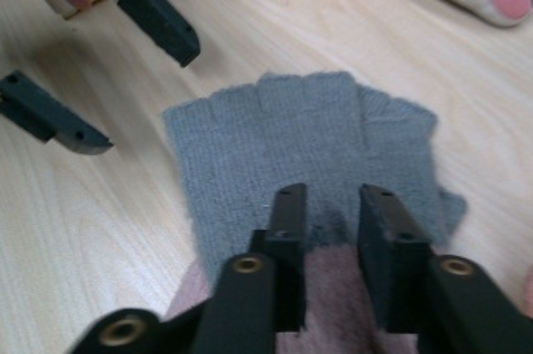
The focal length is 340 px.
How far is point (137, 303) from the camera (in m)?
0.143
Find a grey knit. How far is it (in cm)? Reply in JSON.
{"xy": [313, 129], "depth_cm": 16.0}
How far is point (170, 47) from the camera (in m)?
0.171
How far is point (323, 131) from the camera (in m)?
0.159
